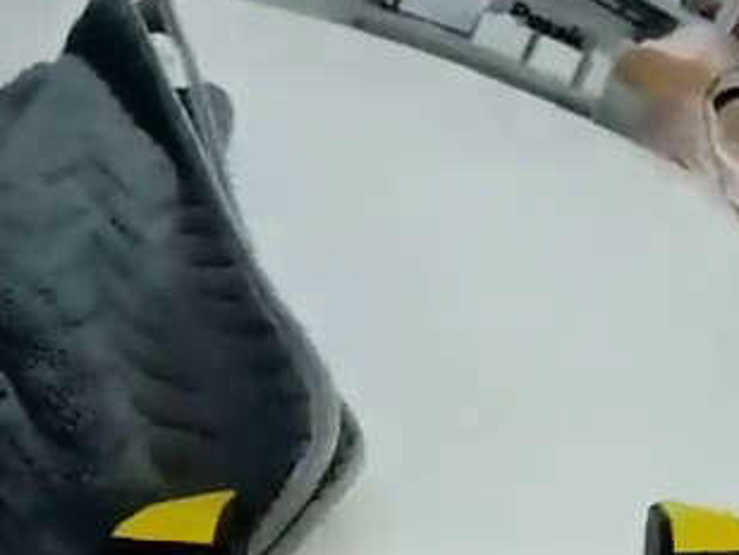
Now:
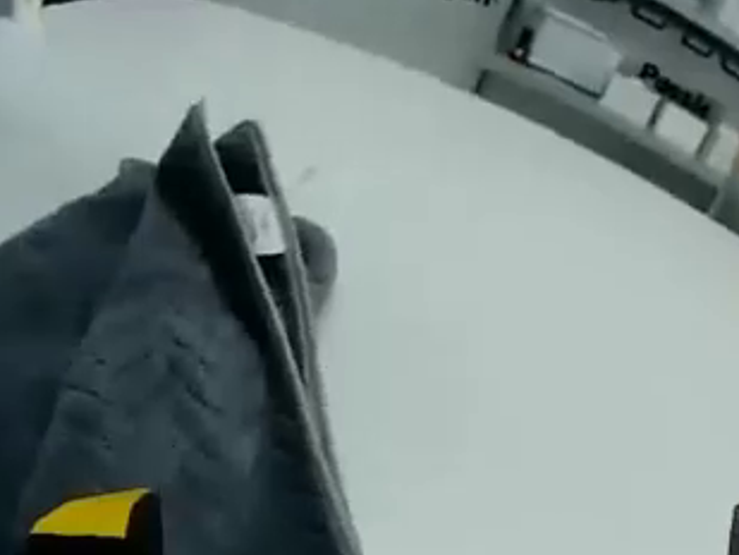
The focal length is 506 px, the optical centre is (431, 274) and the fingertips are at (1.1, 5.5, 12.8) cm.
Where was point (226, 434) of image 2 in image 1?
[135, 213]
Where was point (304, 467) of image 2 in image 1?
[217, 242]
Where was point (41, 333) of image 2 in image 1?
out of view
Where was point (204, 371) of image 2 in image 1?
[112, 162]
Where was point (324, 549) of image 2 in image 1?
[242, 310]
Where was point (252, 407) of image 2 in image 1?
[164, 197]
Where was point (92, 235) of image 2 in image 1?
out of view
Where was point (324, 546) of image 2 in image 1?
[242, 309]
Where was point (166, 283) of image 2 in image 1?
[78, 106]
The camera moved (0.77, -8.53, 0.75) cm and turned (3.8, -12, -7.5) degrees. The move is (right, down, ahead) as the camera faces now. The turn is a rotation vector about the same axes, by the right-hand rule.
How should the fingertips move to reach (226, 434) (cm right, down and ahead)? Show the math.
Match in image 1: (135, 213)
Lens distortion: too large to triangulate
Depth by eye: about 17.6 cm
Right of the camera: about -7.9 cm
Down from the camera: about 6.1 cm
Offset = (right, down, depth) - fingertips = (-7.9, 6.1, 17.6) - (1.1, 5.5, 12.8) = (-9.0, 0.6, 4.8) cm
Would closing now pinch that exact spot? no
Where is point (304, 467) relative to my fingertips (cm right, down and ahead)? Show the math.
Match in image 1: (217, 242)
Lens distortion: too large to triangulate
Depth by eye: about 18.7 cm
Right of the camera: about -5.0 cm
Down from the camera: about 7.7 cm
Offset = (right, down, depth) - fingertips = (-5.0, 7.7, 18.7) - (1.1, 5.5, 12.8) = (-6.1, 2.2, 5.9) cm
Would closing now pinch that exact spot? no
